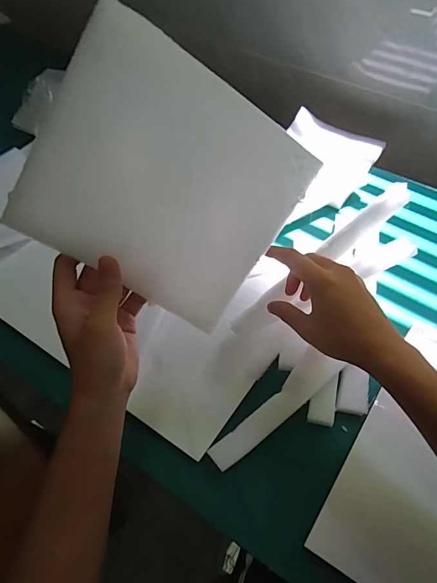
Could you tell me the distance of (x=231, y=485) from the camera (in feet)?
1.23

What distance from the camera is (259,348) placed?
0.45 meters

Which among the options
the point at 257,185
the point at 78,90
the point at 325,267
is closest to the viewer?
the point at 78,90

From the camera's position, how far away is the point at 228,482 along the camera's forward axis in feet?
1.23

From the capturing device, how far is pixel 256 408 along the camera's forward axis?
0.41 meters

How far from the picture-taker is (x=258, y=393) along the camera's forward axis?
1.397ft

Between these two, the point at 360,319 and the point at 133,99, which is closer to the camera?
the point at 133,99

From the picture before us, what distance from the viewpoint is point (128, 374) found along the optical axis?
1.112 feet

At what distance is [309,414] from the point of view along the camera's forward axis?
0.41m

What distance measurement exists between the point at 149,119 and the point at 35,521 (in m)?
0.33

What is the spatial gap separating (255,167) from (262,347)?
21.5cm

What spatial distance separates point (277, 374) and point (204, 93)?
0.29 metres

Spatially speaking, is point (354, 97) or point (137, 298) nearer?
point (137, 298)

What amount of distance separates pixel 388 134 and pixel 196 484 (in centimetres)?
71.3

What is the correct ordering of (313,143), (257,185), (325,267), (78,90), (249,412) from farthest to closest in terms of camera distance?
(313,143)
(249,412)
(325,267)
(257,185)
(78,90)

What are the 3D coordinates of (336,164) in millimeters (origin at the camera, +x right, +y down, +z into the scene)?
(207, -213, 677)

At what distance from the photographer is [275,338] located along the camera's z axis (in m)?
0.44

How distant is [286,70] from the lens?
0.73 m

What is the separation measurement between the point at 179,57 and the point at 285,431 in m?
0.35

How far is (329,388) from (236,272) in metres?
0.19

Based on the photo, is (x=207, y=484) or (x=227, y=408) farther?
(x=227, y=408)

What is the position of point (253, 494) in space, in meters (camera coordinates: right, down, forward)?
(0.036, 0.207, 0.368)

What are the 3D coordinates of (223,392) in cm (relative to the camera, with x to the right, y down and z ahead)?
(0.7, 12.0, 43.8)
